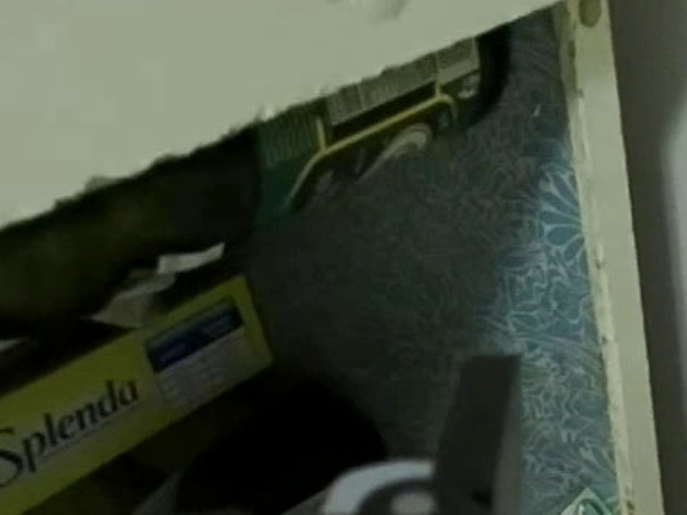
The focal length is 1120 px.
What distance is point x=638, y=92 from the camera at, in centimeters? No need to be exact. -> It's about 46 centimeters away.
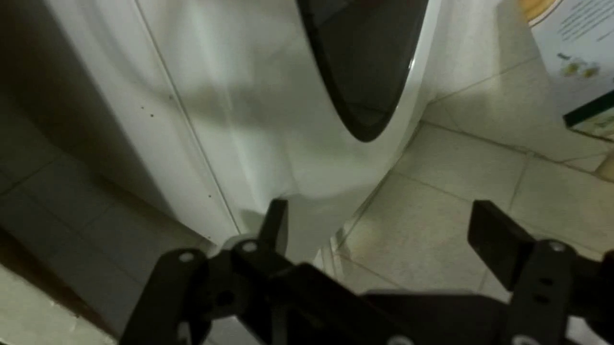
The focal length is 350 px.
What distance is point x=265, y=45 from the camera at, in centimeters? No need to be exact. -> It's about 11 centimeters away.
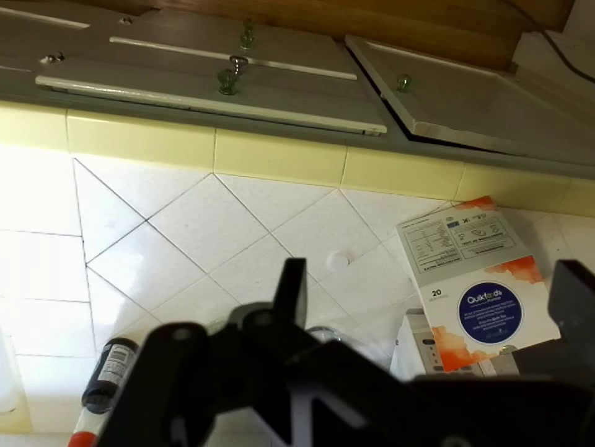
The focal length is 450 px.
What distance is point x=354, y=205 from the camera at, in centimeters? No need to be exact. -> It's about 60 centimeters away.
